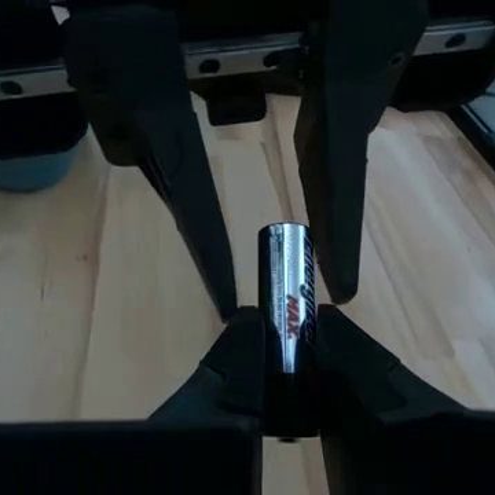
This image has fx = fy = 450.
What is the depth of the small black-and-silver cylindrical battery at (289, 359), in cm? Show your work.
Real span ~ 4.9 cm
Edges: (284, 223), (292, 437)
Apparent span = sqrt((292 - 284)**2 + (437 - 223)**2) = 214 px
Depth = focal length * real span / apparent span = 450 * 4.9 / 214 = 10.3 cm
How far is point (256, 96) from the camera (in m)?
0.15
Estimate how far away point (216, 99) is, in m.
0.15
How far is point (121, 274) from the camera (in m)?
0.29
